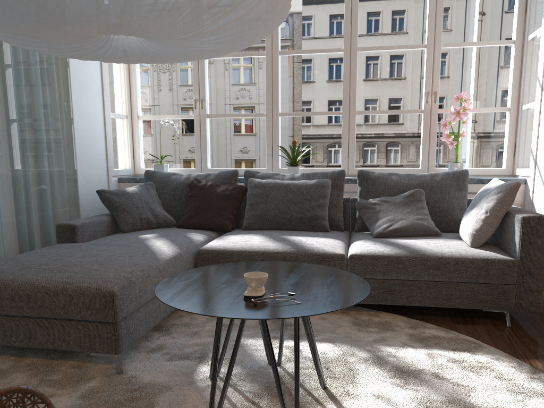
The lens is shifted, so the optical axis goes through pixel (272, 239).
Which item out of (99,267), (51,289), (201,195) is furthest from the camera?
(201,195)

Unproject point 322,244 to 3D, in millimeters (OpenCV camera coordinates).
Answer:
(326, 31, 3015)

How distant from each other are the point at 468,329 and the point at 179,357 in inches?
64.3

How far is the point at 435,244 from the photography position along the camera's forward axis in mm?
2933

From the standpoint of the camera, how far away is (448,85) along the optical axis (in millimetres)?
51917

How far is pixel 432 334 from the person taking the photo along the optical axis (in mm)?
2579

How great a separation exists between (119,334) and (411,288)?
5.42 feet

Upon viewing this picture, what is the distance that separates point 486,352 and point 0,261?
257cm

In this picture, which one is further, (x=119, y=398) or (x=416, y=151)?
(x=416, y=151)

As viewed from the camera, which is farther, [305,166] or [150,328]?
[305,166]

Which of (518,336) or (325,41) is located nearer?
(518,336)

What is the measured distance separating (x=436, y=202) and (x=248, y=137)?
5866 cm

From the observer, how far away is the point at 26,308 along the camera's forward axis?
2.13 metres

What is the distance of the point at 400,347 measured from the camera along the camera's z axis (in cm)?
241

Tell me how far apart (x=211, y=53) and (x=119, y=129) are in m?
37.2

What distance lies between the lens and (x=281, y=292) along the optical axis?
5.64 feet

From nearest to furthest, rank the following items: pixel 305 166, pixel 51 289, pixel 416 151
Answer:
pixel 51 289 → pixel 416 151 → pixel 305 166

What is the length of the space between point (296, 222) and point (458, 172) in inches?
50.1

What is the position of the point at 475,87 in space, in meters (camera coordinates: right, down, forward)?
(21.10, -15.73, 48.65)

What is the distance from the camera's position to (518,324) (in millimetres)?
2760

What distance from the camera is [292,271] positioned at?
2.10m

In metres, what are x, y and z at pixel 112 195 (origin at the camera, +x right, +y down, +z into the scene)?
(-1.21, -0.33, 3.56)

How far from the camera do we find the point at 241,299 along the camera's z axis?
1.67 metres
